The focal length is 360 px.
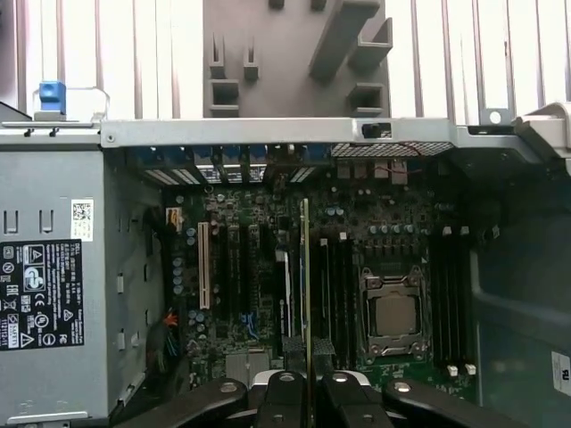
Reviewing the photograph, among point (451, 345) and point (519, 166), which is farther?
point (451, 345)

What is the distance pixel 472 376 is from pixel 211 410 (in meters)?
0.394

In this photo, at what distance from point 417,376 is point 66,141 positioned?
0.392 meters

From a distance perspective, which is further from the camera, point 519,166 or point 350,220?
point 350,220

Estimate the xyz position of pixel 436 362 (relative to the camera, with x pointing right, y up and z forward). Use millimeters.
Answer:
(167, -156, 383)

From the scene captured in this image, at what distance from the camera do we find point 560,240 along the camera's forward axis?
27.7 centimetres

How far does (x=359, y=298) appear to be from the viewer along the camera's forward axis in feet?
1.231

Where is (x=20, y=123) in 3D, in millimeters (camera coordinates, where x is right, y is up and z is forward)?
(-159, 58, 211)

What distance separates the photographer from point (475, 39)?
422 mm

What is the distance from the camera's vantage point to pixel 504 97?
423 millimetres

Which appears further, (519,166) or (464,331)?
(464,331)

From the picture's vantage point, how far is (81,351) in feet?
0.696

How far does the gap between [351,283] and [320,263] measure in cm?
4.0

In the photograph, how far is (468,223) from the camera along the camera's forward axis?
0.391 m

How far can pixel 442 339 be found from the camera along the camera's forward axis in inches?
15.13

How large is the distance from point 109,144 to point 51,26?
10.49 inches

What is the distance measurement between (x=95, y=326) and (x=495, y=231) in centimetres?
35.8

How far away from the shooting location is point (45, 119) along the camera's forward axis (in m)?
0.215

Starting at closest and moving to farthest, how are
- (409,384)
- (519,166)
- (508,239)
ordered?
1. (409,384)
2. (519,166)
3. (508,239)

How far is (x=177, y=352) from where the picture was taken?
13.08 inches

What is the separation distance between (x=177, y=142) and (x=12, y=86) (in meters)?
0.279

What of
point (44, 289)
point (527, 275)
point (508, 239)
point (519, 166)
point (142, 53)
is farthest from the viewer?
point (142, 53)

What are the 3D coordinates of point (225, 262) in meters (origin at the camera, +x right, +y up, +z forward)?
(-0.060, -0.045, 0.365)
